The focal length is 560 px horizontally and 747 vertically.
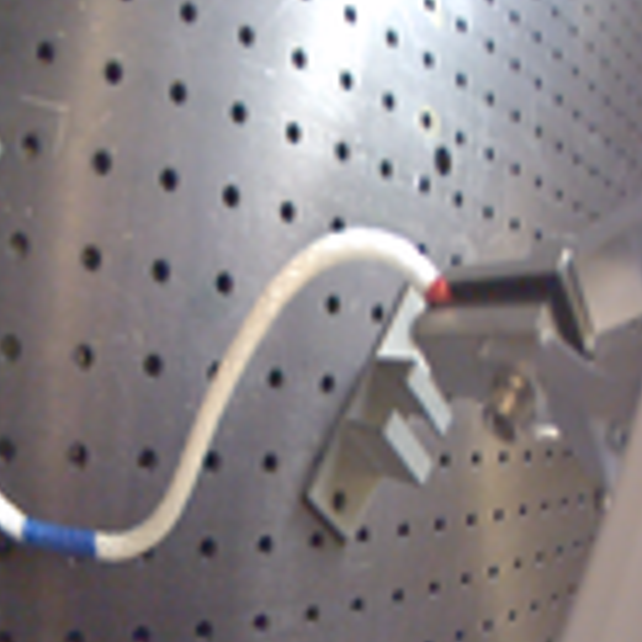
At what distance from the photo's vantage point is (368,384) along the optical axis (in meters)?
0.235

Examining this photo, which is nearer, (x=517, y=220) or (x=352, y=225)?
(x=352, y=225)

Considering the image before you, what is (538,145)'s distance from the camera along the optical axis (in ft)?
1.056

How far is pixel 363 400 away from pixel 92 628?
0.127 m

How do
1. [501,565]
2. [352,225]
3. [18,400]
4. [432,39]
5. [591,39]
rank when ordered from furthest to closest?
1. [591,39]
2. [501,565]
3. [432,39]
4. [352,225]
5. [18,400]

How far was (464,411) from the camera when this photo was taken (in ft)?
0.910

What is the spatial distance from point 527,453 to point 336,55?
206mm

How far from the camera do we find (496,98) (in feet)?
0.975

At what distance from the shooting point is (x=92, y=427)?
0.173 metres

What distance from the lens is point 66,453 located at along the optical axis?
167 mm

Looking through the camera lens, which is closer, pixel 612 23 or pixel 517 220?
pixel 517 220

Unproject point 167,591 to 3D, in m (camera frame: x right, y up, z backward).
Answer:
(-0.055, -0.073, -0.187)

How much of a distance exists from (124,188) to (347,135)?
0.099m

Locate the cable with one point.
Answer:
[273, 315]

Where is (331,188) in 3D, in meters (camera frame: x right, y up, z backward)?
(0.004, 0.041, -0.229)

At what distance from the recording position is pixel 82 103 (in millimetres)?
170

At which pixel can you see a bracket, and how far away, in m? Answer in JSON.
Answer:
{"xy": [384, 437], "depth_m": 0.210}

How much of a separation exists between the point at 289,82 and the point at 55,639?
0.180 meters

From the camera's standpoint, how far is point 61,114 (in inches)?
6.52
